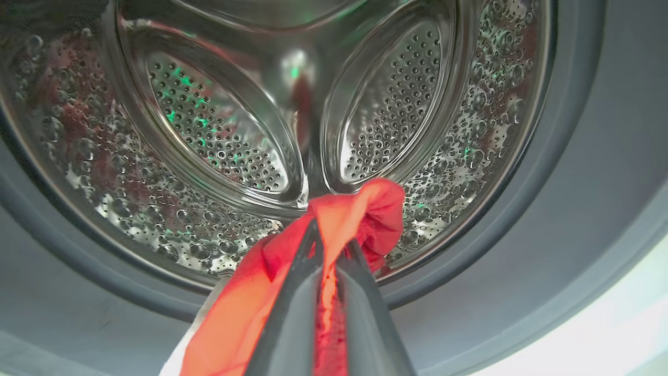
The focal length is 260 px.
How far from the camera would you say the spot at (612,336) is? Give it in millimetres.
Looks like 128 mm.
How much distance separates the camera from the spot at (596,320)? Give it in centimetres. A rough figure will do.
13 cm or so.
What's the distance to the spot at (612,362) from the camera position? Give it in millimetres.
129 mm, roughly.
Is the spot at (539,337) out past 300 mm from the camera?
no
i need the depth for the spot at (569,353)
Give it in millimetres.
139 mm or so.
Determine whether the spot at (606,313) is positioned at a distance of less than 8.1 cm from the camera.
no
